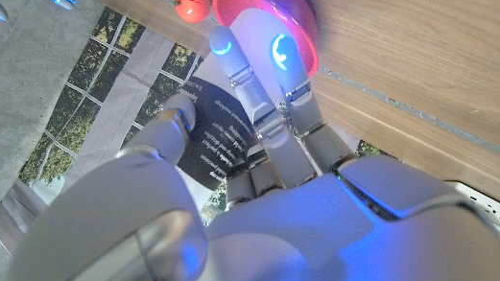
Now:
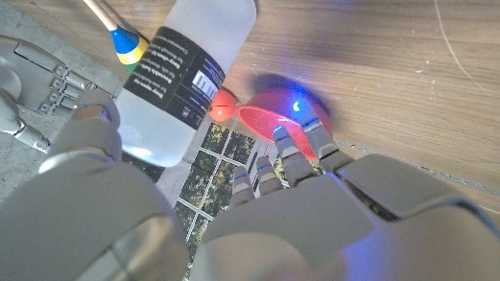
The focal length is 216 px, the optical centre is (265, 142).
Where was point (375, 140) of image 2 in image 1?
[354, 62]
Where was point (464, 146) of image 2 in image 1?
[437, 67]
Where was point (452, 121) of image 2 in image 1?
[439, 31]
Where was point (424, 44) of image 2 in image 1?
out of view
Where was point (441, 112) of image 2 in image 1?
[433, 18]
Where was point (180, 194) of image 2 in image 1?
[135, 117]
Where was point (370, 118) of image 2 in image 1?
[358, 29]
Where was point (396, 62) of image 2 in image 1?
out of view
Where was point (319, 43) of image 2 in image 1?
out of view
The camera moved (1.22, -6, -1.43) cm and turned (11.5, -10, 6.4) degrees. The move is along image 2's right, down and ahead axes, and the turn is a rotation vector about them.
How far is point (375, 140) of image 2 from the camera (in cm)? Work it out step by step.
Same point in image 1: (354, 62)
Lens distortion: small, but non-square pixels can throw off triangulation
Depth by eye ≈ 32.6 cm
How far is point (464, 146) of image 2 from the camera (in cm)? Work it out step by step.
Same point in image 1: (437, 67)
Lens distortion: small, but non-square pixels can throw off triangulation
Depth by eye ≈ 23.8 cm
